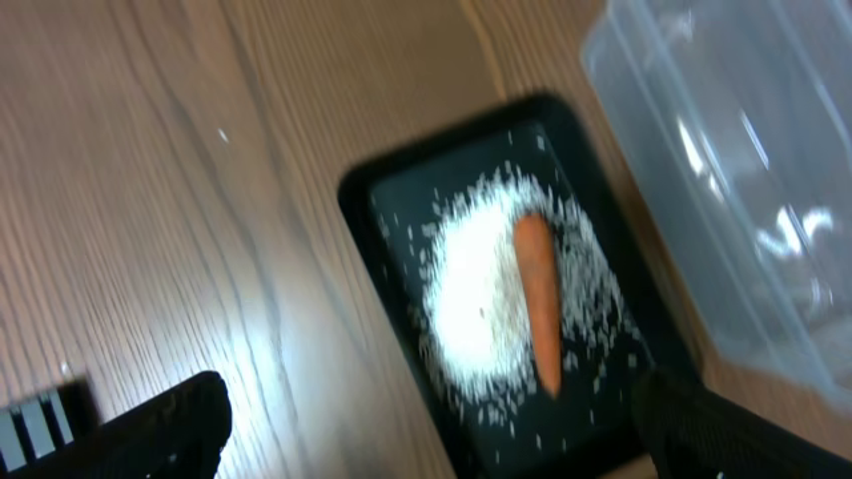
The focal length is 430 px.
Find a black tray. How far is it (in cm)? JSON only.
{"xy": [392, 186], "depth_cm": 34.8}
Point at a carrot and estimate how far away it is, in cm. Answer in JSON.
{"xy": [534, 238], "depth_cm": 32.4}
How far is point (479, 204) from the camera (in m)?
0.349
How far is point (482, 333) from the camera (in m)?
0.338
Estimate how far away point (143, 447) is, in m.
0.072
